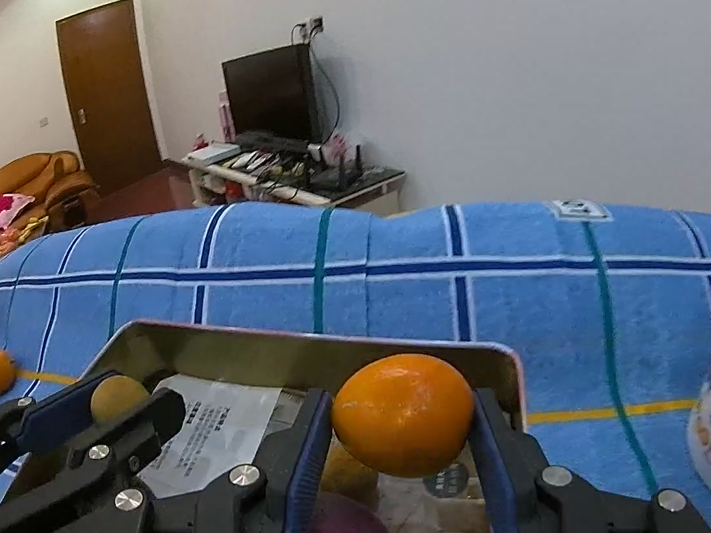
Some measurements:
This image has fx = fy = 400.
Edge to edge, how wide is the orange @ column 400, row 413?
36 mm
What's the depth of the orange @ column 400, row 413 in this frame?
96 mm
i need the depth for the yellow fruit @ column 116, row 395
118 mm
